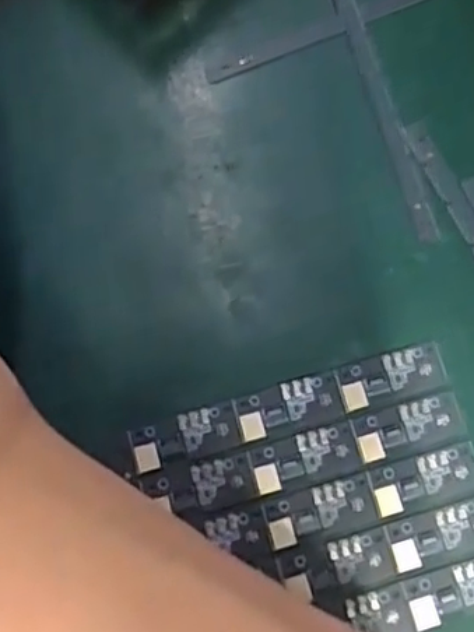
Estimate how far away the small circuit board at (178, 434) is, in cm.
18.1
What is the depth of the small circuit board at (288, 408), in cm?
18.4
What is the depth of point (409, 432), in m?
0.182
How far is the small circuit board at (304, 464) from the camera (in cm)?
18.1
